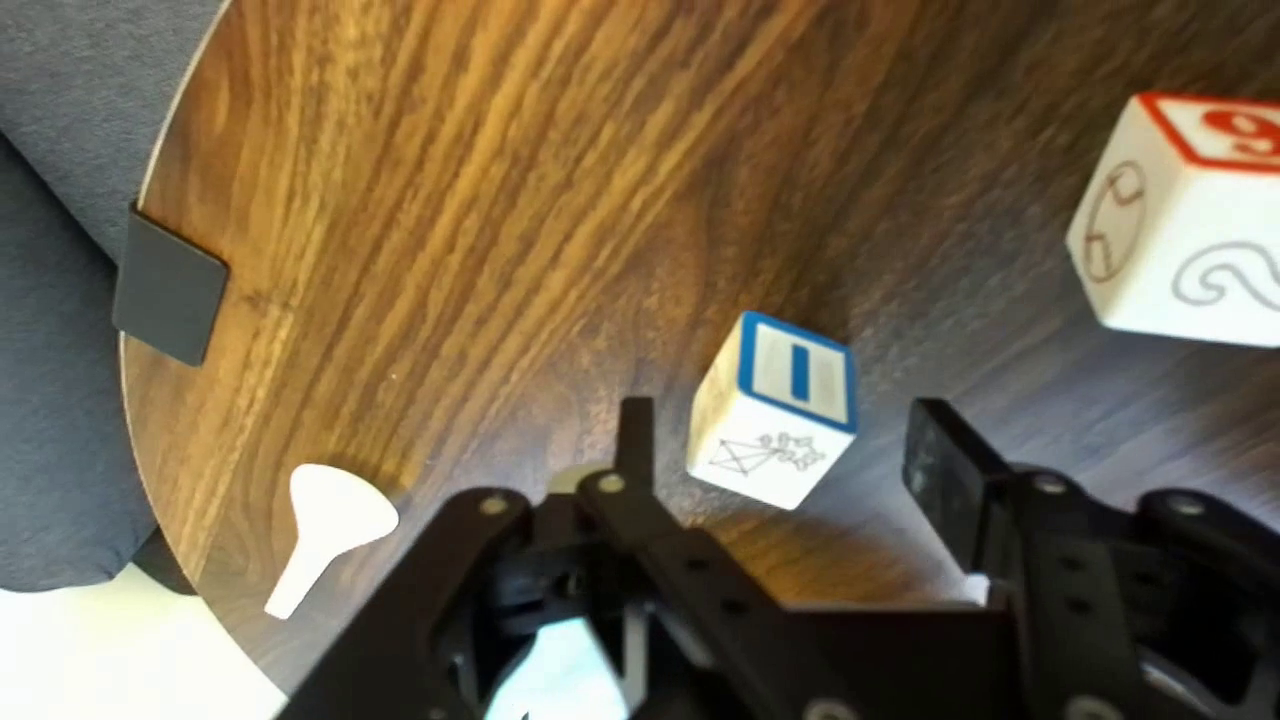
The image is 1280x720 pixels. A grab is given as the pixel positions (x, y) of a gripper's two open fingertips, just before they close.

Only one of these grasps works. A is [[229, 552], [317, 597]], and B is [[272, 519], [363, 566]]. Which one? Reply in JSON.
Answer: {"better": "B", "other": "slips"}

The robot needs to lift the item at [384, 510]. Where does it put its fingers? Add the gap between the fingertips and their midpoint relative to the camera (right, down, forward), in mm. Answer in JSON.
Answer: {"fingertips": [[276, 504], [370, 558]], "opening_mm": 41, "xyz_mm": [-123, 65, 281]}

